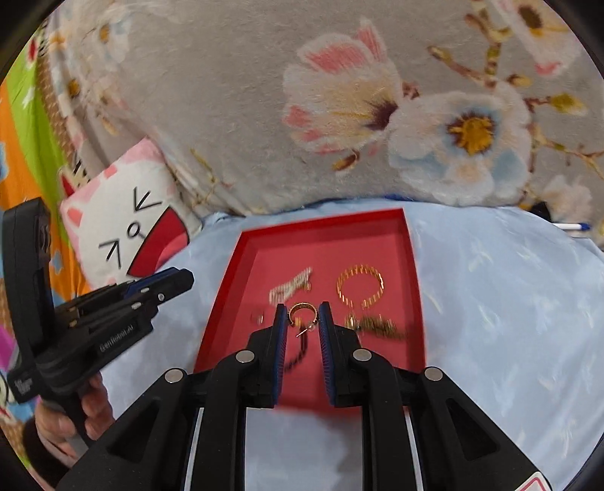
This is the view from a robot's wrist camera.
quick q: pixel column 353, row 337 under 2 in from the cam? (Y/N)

N

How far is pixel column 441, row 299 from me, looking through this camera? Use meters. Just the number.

0.234

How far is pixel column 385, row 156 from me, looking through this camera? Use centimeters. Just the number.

30.4

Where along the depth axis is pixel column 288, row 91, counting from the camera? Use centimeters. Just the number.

25.8

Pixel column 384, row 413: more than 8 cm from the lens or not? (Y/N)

N

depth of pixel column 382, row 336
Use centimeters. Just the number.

23.5

